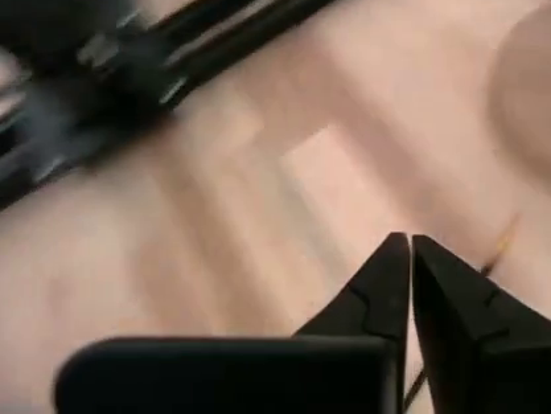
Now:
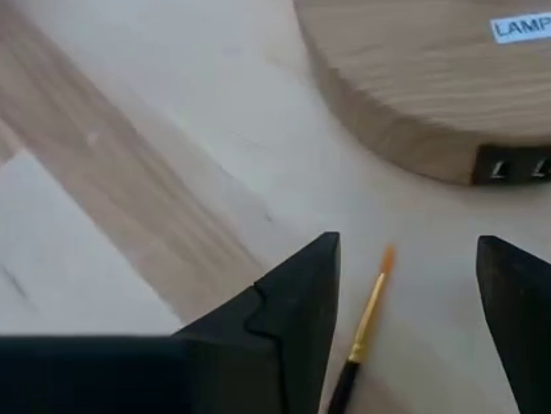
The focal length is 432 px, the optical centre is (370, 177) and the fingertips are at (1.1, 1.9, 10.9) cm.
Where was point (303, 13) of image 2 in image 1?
[502, 90]
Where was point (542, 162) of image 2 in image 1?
out of view
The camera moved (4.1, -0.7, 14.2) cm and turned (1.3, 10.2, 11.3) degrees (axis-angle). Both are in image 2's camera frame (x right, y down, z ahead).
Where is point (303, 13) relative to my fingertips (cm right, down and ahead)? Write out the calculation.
Match in image 1: (502, 90)
Lens distortion: small
Without the rotation = (502, 90) rotated by (-1.3, -10.2, -11.3) degrees = (404, 87)
Disparity in x = 404 − 303 = 101 px
Pixels from centre = 404 − 370 = 34 px
Depth = (focal length × move right − pixels from centre × move ahead) ÷ disparity = (432 × 4.1 − 34 × 14.2) ÷ 101 = (1771.2 − 482.8) ÷ 101 = 1288.4 ÷ 101 = 12.8 cm
Right of the camera = (x − centre x) × depth ÷ focal length = (303 − 370) × 12.8 ÷ 432 = -2.0 cm
Down from the camera = (y − centre y) × depth ÷ focal length = (13 − 177) × 12.8 ÷ 432 = -4.9 cm
Offset = (right, down, depth) − fingertips = (-2.0, -4.9, 12.8) − (1.1, 1.9, 10.9) = (-3.1, -6.8, 1.9) cm
Between the fingers? no
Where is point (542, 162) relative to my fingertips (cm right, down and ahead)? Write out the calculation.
Match in image 1: out of view, so can't triangulate
Depth by eye ≈ 12.0 cm
Right of the camera = (x − centre x) × depth ÷ focal length = (542 − 370) × 12.0 ÷ 432 = 4.8 cm
Down from the camera = (y − centre y) × depth ÷ focal length = (162 − 177) × 12.0 ÷ 432 = -0.4 cm
Offset = (right, down, depth) − fingertips = (4.8, -0.4, 12.0) − (1.1, 1.9, 10.9) = (3.7, -2.3, 1.1) cm
Between the fingers? no
